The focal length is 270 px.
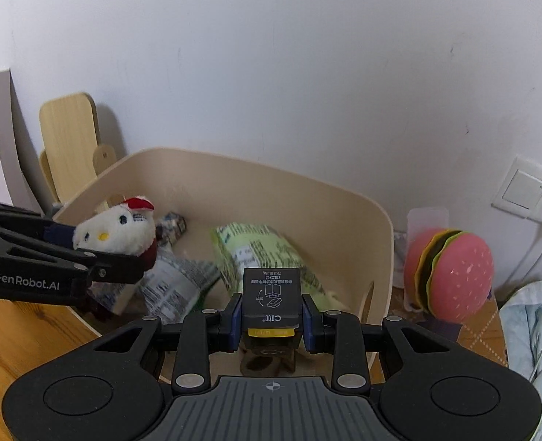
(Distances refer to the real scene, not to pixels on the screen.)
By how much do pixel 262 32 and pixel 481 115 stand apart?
257 millimetres

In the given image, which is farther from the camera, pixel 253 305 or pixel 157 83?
pixel 157 83

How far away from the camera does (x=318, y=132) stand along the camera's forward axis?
0.973 ft

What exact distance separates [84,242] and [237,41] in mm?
236

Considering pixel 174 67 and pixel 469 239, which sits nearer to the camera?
pixel 469 239

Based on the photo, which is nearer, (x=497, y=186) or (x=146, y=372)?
(x=146, y=372)

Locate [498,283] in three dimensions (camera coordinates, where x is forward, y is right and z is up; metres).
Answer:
(0.391, 0.451, -0.116)

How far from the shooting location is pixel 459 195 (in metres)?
0.30

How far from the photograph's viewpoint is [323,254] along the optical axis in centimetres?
29.3

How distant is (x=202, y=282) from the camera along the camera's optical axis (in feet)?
0.82

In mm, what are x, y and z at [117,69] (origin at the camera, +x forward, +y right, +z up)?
(270, -195, 195)

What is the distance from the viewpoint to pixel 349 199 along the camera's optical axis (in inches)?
9.59

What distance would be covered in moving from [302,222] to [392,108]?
0.16 m

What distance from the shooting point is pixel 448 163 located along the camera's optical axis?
0.921 feet

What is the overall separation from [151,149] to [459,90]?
1.171 ft

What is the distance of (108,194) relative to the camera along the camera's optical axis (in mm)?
275

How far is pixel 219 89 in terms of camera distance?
0.28 metres

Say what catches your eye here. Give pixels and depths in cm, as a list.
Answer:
- stiff black box [271, 292]: 12.8 cm
- beige plastic bin [260, 186]: 28.2 cm
